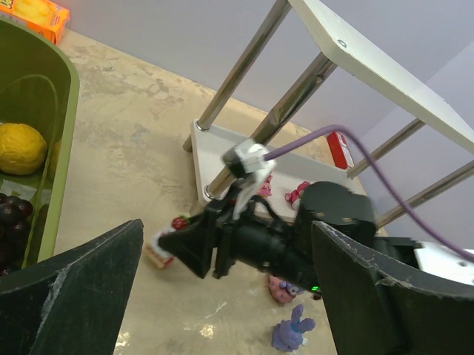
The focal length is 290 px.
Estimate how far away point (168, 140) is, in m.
0.585
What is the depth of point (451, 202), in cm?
80.2
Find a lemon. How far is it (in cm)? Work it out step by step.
Location: (24, 148)
Edge pixels: (23, 124), (23, 174)
Size in the image = 174 - 124 = 50 px
True size ~ 6.1 cm
Distance = focal length * true size / size in the image = 290 * 6.1 / 50 = 35.4 cm
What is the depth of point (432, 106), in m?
0.441
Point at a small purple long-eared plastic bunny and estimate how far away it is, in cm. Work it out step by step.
Location: (289, 332)
Edge pixels: (282, 320), (302, 340)
Size in the image = sqrt((302 - 282)**2 + (340 - 320)**2) = 28 px
True size ~ 3.9 cm
Distance = focal length * true size / size in the image = 290 * 3.9 / 28 = 40.4 cm
